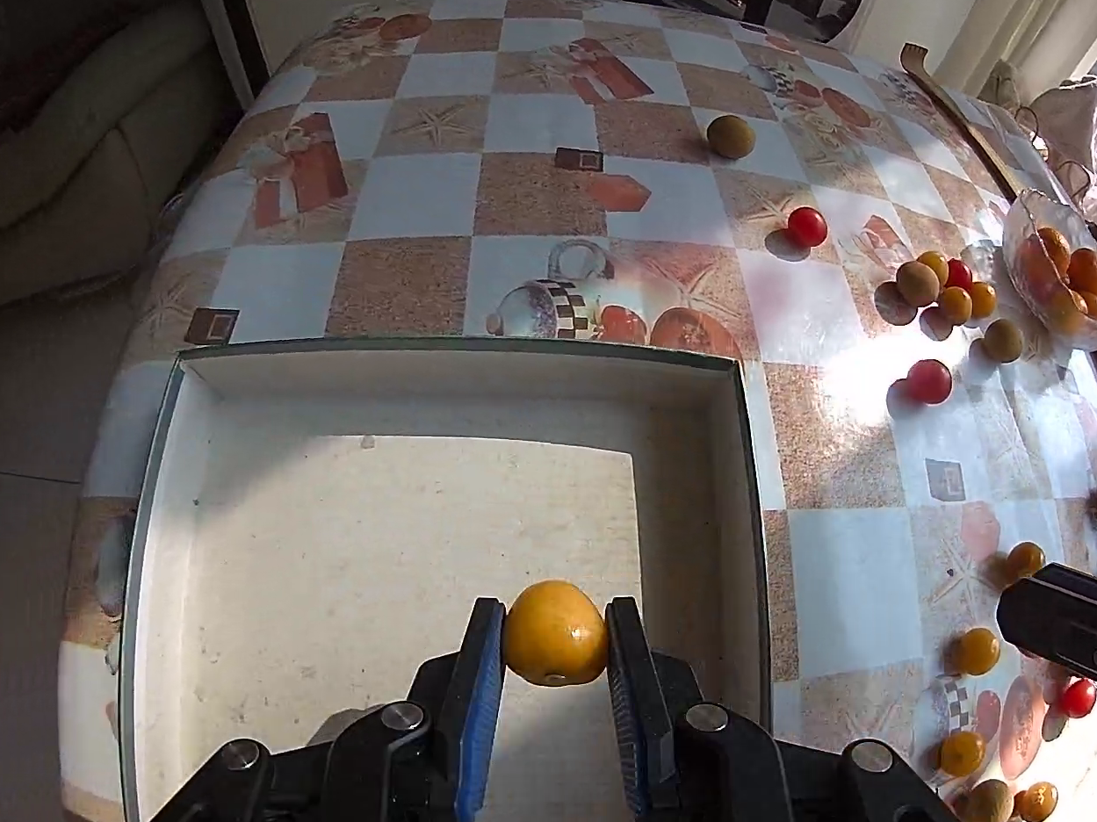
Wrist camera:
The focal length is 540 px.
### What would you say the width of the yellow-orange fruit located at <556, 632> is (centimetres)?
2.2 cm

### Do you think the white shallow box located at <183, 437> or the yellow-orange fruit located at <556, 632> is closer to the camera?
the yellow-orange fruit

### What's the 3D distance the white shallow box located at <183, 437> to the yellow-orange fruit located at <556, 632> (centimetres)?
16.5 cm

